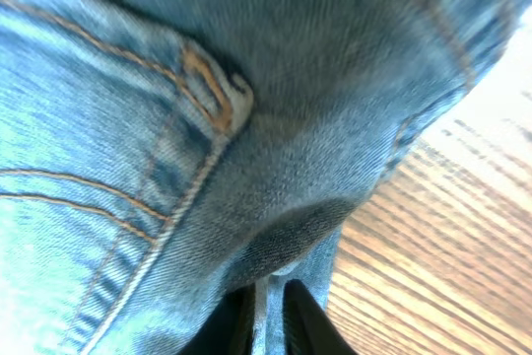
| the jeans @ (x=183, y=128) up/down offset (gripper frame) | up 3.9 centimetres |
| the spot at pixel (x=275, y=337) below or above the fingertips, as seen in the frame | below |
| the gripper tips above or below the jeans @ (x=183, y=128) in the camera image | below |
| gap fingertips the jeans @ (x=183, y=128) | 6.1 centimetres |
